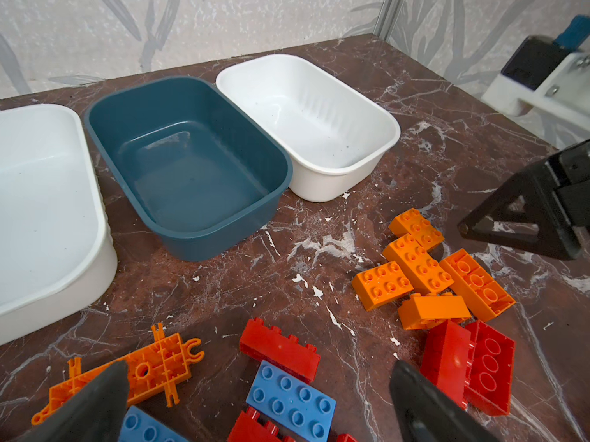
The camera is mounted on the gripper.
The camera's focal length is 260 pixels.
Question: If the blue brick @ (x=281, y=397) were shoved sideways into the glossy studded orange brick @ (x=380, y=285), which side of the blue brick @ (x=281, y=397) would take the hit, left or right, as the camera sees it?
Answer: Right.

Question: As a shutter curtain closes across the frame starting from the left, which is hidden last, the blue brick @ (x=281, y=397) or the glossy studded orange brick @ (x=380, y=285)?
Answer: The glossy studded orange brick.

